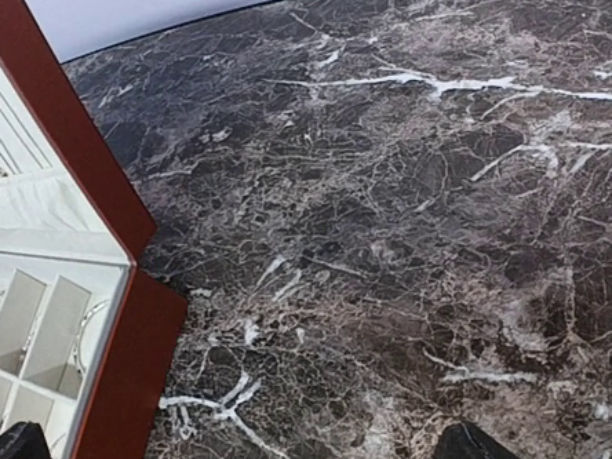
**Question:** To look directly at the lid at 3,159, should a person sharing the camera's viewpoint turn left or right?
**Answer:** left

**Question:** Are both of these false from the camera's view: 'the lid at 3,159 is left of the gripper' and 'the gripper is right of the lid at 3,159'?
**Answer:** no

